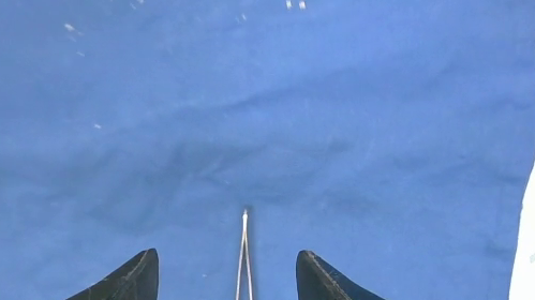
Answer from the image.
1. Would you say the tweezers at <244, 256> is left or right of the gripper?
right
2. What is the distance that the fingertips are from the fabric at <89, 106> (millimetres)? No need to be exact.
188 millimeters
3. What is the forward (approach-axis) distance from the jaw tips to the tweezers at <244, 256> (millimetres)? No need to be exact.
91 millimeters
